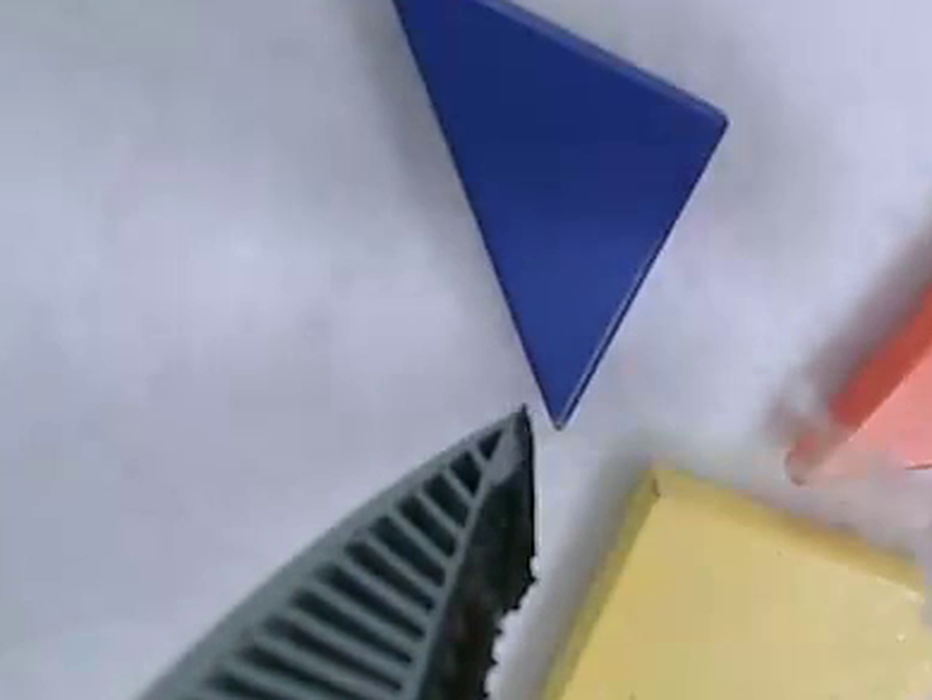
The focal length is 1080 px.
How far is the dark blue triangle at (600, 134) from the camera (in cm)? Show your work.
True size ≈ 3.1 cm
Endpoints: (463, 186), (696, 98)
Apparent size = √((696 - 463)² + (186 - 98)²) = 249 px
Depth = focal length × true size / apparent size = 1080 × 3.1 / 249 = 13.4 cm
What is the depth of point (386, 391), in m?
0.150
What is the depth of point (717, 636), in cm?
15.4
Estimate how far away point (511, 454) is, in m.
0.113
